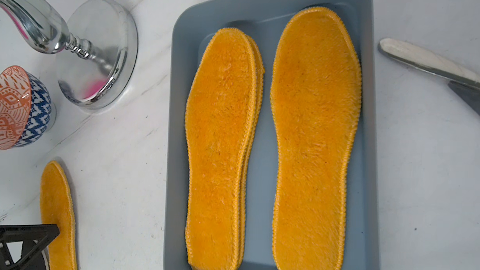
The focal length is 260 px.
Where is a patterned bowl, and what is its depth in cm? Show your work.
Location: (15, 107)
Edge pixels: (2, 72), (29, 143)
Size in the image = √((29 − 2)² + (143 − 72)²) = 76 px
Actual size ≈ 12.0 cm
Depth = focal length × actual size ÷ size in the image = 260 × 12.0 ÷ 76 = 41.1 cm
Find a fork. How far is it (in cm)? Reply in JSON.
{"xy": [420, 59], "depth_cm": 21.2}
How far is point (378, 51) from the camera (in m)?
0.23
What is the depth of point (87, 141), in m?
0.39
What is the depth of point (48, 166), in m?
0.41
